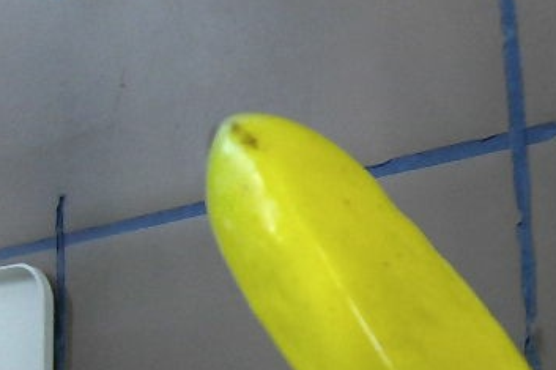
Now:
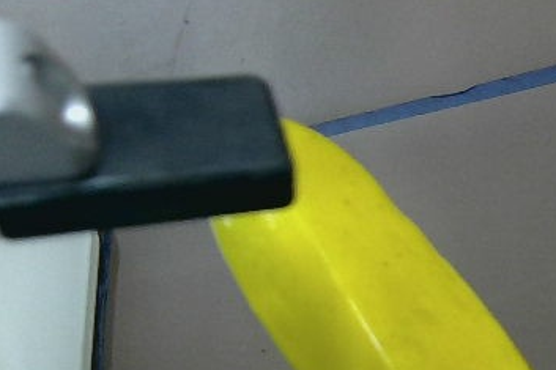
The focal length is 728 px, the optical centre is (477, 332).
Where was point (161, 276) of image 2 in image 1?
[113, 333]
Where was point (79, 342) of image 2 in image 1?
out of view
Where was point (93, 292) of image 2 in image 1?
[50, 347]
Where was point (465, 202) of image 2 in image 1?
hidden
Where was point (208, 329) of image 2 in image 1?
out of view
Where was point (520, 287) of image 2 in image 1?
hidden
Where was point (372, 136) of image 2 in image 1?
hidden
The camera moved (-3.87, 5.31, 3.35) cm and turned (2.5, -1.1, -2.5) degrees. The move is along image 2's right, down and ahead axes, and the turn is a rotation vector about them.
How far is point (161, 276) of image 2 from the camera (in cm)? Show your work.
In image 1: (113, 333)
Lens distortion: small
Without the rotation = (113, 333) rotated by (-2.5, 1.1, 2.5) degrees = (130, 349)
Disparity in y = 349 - 276 = 73 px
Pixels from centre = 349 - 332 = 17 px
Depth = (focal length × move down - pixels from centre × move ahead) / disparity = (728 × 5.31 - 17 × 3.35) / 73 = (3865.68 - 56.95) / 73 = 3808.73 / 73 = 52.2 cm
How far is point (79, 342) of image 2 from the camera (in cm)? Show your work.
In image 1: out of view, so can't triangulate
Estimated depth ≈ 55.1 cm
